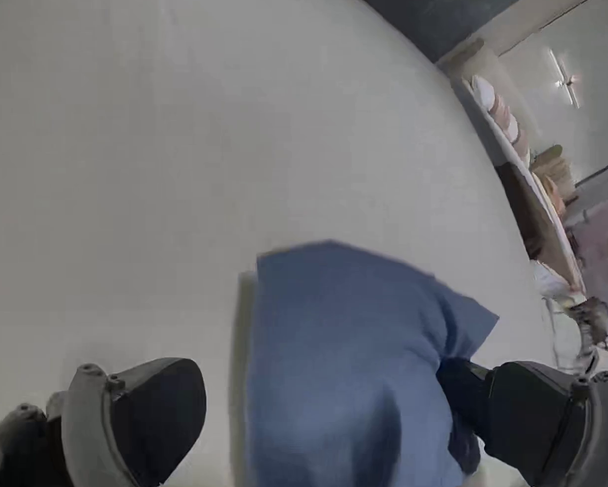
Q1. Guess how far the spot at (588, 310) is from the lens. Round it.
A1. 3.8 m

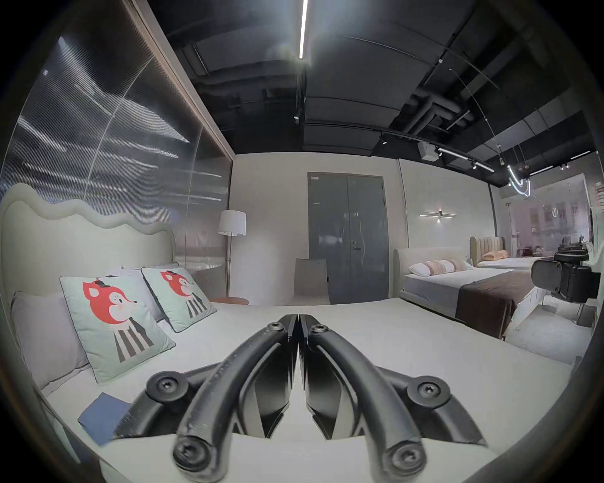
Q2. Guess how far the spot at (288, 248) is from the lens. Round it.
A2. 2.9 m

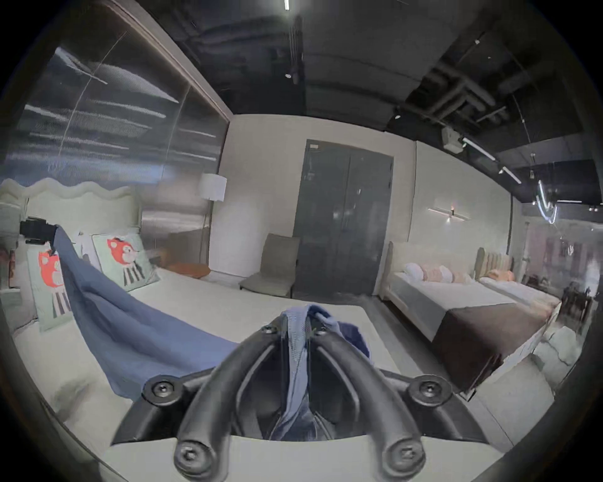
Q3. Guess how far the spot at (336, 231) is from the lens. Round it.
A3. 2.7 m

